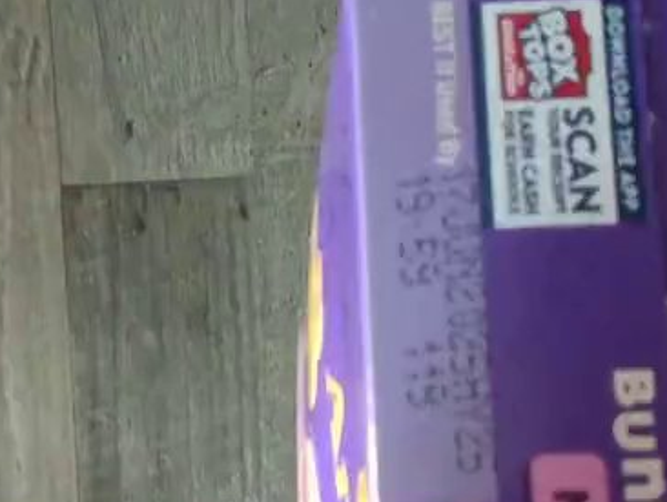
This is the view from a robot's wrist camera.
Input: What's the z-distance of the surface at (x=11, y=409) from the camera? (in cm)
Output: Around 47.3 cm.
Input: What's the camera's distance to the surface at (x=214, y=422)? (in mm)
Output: Around 481 mm.
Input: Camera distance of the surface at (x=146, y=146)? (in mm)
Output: Around 488 mm.
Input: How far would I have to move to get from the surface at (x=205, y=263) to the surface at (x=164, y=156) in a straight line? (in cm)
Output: Around 5.1 cm.
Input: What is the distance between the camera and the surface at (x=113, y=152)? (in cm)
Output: Around 48.7 cm.
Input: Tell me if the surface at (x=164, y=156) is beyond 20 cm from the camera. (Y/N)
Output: Y.
